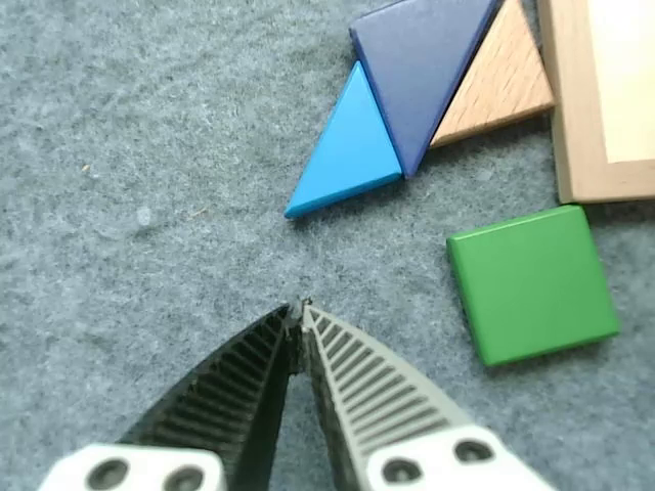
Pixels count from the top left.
* **the green square width (real):** 3.6 centimetres
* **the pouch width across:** Not in this picture
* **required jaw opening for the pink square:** Pink square not visible
